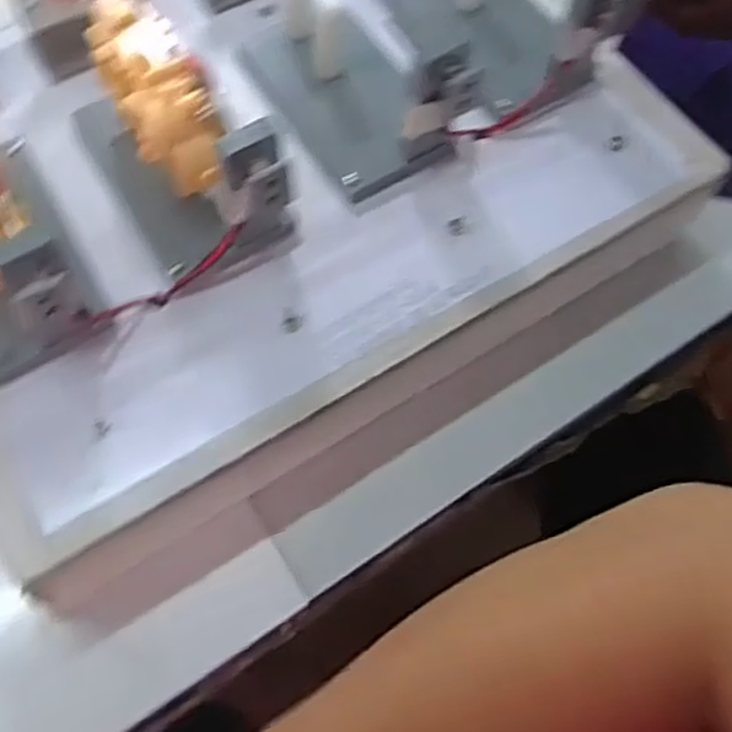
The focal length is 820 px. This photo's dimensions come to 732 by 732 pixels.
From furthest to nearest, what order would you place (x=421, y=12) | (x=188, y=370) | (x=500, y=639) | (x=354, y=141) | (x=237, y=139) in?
(x=421, y=12), (x=354, y=141), (x=188, y=370), (x=237, y=139), (x=500, y=639)

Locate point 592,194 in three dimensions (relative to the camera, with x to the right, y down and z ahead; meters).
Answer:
(0.114, -0.088, 0.419)

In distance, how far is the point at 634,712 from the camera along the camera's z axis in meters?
0.265

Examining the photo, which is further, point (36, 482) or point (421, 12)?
point (421, 12)

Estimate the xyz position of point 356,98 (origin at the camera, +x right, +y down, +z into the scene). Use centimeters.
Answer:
(-0.5, -14.1, 41.7)

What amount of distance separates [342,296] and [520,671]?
18.1cm

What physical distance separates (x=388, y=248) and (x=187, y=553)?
17.4 centimetres

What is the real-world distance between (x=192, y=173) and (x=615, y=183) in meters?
0.218

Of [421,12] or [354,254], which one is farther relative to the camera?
[421,12]

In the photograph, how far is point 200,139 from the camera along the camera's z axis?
1.105ft

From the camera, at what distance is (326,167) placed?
40.7 centimetres

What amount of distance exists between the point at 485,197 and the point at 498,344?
7.8 centimetres

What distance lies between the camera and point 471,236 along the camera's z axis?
1.329 feet

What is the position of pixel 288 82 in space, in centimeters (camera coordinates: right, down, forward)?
(-4.2, -15.3, 42.5)

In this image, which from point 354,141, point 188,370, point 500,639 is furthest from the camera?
point 354,141

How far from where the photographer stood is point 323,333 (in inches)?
14.91

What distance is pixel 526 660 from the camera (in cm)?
27.2

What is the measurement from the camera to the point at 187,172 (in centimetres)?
34.5

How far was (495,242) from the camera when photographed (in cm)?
40.3

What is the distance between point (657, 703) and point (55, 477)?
231mm

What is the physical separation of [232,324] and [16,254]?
111 millimetres

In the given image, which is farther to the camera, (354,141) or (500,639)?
(354,141)

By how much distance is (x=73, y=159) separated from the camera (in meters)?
0.399
